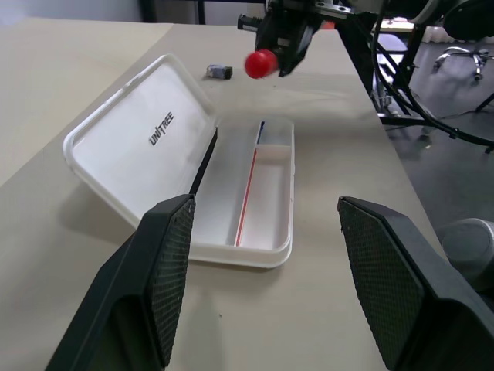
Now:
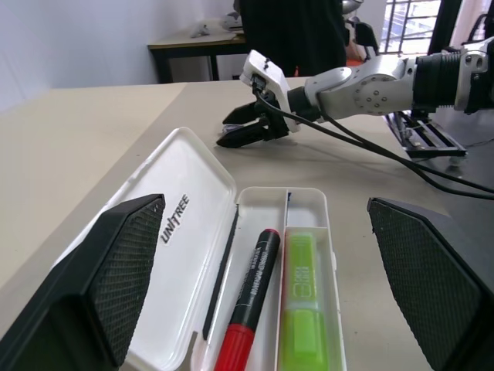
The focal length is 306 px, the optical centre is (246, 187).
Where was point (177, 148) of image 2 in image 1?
[164, 72]
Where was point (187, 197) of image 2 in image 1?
[172, 114]
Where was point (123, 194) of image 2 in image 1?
[116, 99]
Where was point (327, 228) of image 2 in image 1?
[291, 147]
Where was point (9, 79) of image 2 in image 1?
out of view
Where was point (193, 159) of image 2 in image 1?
[178, 83]
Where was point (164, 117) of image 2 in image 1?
[150, 53]
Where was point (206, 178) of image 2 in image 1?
[189, 102]
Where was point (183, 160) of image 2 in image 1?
[169, 81]
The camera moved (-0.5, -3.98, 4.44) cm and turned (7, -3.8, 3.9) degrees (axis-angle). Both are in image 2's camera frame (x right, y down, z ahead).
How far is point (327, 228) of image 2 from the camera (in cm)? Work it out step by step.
Match in image 1: (291, 147)
Lens distortion: small
Without the rotation = (291, 147) rotated by (-7, 3.8, -3.9) degrees = (310, 181)
Shift in y = 181 - 228 = -47 px
Pixels from centre = 181 - 187 = -6 px
Depth = (focal length * move down - pixels from centre * move ahead) / shift = (306 * (-3.98) - (-6) * 4.44) / (-47) = (-1217.88 - (-26.64)) / (-47) = -1191.24 / (-47) = 25.3 cm
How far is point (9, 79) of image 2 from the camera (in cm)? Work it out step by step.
Match in image 1: out of view, so can't triangulate
Depth: about 70.6 cm
